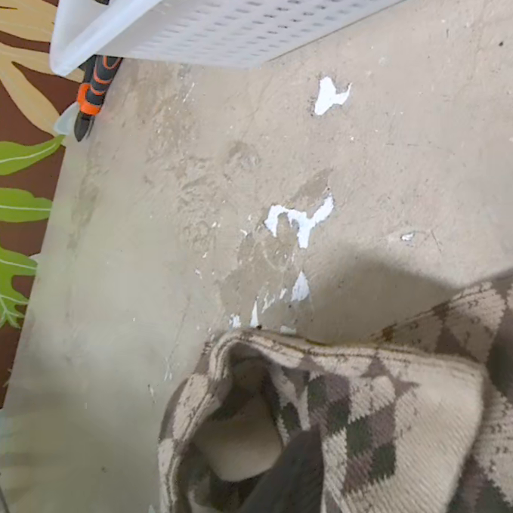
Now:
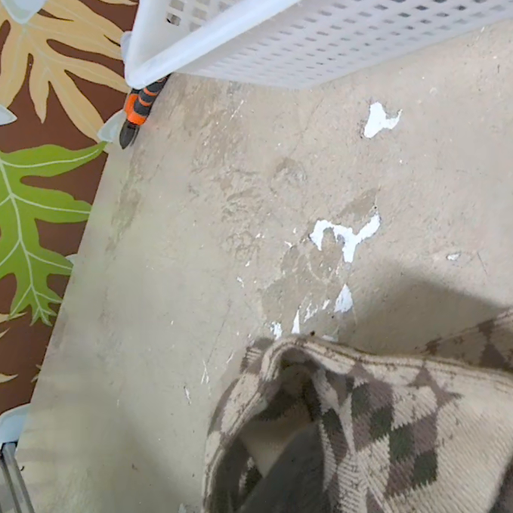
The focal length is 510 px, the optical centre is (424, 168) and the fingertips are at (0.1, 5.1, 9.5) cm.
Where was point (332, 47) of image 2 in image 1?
[269, 19]
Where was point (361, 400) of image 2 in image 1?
[318, 393]
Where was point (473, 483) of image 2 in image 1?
[431, 476]
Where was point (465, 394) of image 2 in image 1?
[422, 383]
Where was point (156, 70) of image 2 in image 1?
[80, 51]
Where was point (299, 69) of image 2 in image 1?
[240, 45]
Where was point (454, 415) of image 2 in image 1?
[412, 404]
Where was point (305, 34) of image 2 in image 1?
[235, 5]
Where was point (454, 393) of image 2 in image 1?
[410, 382]
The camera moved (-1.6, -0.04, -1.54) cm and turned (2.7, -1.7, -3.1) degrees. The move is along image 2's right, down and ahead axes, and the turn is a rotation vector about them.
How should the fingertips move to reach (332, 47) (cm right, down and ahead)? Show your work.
Same point in image 1: (269, 19)
Lens distortion: small
Without the rotation = (269, 19) rotated by (-2.7, 1.7, 3.1) degrees = (295, 38)
Parallax in x = 295 − 332 = -37 px
Pixels from centre = 295 − 424 = -129 px
Depth = (focal length × move right − pixels from centre × move ahead) / parallax = (510 × (-1.6) − (-129) × (-1.54)) / (-37) = (-816 − 198.66) / (-37) = -1014.66 / (-37) = 27.4 cm
Right of the camera ≈ -5.0 cm
Down from the camera ≈ -6.1 cm
Offset = (right, down, depth) − fingertips = (-5.0, -6.1, 27.4) − (0.1, 5.1, 9.5) = (-5.1, -11.2, 17.9) cm
Would closing now pinch that exact spot? no
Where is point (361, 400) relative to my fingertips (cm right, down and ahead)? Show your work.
Same point in image 1: (318, 393)
Lens distortion: small
Without the rotation = (318, 393) rotated by (-2.7, 1.7, 3.1) degrees = (319, 415)
Parallax in x = 319 − 361 = -42 px
Pixels from centre = 319 − 424 = -105 px
Depth = (focal length × move right − pixels from centre × move ahead) / parallax = (510 × (-1.6) − (-105) × (-1.54)) / (-42) = (-816 − 161.7) / (-42) = -977.7 / (-42) = 23.3 cm
Right of the camera ≈ -2.9 cm
Down from the camera ≈ 9.9 cm
Offset = (right, down, depth) − fingertips = (-2.9, 9.9, 23.3) − (0.1, 5.1, 9.5) = (-3.0, 4.8, 13.8) cm
Would closing now pinch that exact spot? no
